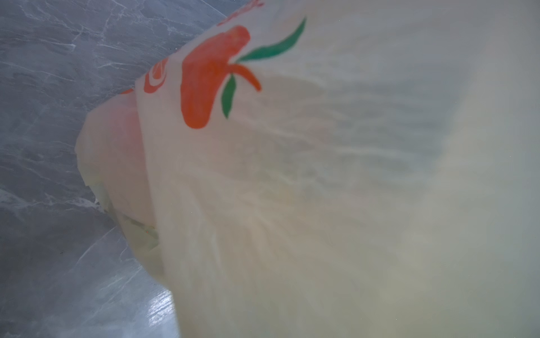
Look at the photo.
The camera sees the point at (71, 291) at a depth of 0.180 metres.
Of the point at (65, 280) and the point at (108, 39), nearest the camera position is the point at (65, 280).
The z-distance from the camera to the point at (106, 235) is 0.194 metres.
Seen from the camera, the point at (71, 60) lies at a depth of 0.198 metres.
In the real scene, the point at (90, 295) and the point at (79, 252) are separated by 0.041 metres, point to point.
